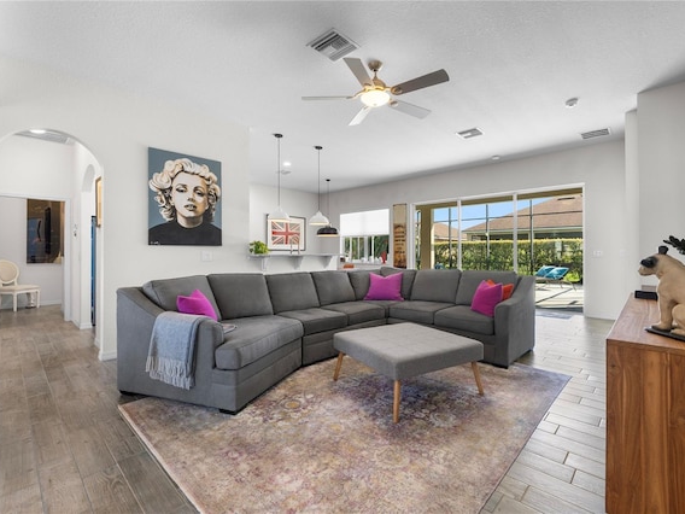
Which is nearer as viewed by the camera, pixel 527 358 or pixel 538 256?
pixel 527 358

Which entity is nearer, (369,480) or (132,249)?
(369,480)

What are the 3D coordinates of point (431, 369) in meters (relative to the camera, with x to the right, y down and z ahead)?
(0.62, 0.79, 2.35)

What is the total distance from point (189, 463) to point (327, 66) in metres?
3.24

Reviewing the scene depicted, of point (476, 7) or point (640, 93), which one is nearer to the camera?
point (476, 7)

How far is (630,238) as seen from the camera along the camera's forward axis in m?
4.25

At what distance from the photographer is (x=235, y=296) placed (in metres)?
3.38

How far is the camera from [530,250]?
21.8 feet

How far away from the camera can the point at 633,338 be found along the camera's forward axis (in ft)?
4.14

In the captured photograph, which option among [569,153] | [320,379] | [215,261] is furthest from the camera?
[569,153]

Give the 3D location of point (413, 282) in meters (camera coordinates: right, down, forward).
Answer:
(0.99, 0.36, 4.71)

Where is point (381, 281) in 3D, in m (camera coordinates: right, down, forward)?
(0.54, 0.34, 4.59)

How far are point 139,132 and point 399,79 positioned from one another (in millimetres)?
2920

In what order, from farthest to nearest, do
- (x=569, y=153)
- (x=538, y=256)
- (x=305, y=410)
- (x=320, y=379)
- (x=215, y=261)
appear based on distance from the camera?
(x=538, y=256) → (x=569, y=153) → (x=215, y=261) → (x=320, y=379) → (x=305, y=410)

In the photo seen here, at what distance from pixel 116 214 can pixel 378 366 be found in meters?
3.22

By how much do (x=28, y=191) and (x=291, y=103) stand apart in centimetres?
457

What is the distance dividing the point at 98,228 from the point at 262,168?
3661mm

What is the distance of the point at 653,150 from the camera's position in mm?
3575

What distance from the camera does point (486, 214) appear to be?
7085mm

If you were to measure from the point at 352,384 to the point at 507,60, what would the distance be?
3.19 metres

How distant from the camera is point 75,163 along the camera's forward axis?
558 centimetres

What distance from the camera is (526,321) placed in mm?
3588

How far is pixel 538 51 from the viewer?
288cm
